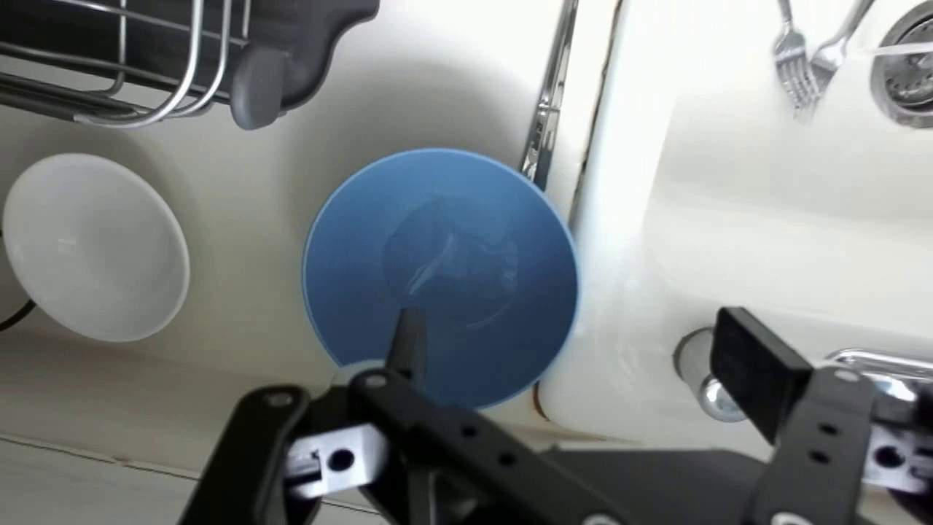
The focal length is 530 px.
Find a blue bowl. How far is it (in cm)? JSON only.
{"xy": [482, 358], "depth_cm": 37.3}
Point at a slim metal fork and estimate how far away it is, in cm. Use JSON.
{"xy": [792, 54], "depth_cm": 48.2}
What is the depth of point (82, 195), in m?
0.386
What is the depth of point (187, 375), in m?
0.436
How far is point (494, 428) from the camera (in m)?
0.093
